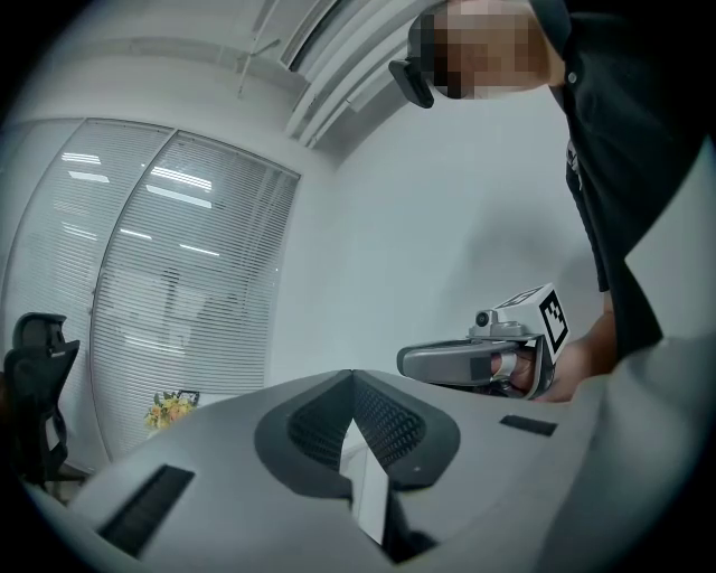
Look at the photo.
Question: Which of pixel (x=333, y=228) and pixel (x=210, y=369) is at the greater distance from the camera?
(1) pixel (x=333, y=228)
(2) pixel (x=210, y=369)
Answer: 1

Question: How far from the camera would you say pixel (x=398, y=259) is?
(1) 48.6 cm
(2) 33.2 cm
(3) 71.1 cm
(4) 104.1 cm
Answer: 3

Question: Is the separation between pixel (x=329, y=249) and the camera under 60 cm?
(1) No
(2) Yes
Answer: 1

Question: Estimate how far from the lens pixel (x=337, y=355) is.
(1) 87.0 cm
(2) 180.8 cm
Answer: 1

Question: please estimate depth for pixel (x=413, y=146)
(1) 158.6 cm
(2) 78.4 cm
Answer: 2

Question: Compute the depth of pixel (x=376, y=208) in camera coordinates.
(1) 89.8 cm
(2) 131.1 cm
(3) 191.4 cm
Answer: 1

